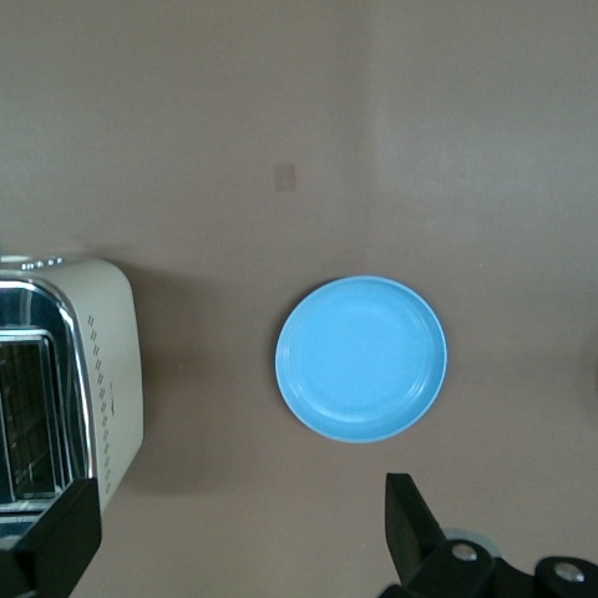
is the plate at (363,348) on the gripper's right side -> Yes.
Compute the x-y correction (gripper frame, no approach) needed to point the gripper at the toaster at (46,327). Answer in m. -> You'd move 0.171 meters left and 0.026 meters up.
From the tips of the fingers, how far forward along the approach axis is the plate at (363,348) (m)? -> I'd say 0.407 meters.
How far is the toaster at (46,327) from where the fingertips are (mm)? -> 277 millimeters in a straight line.
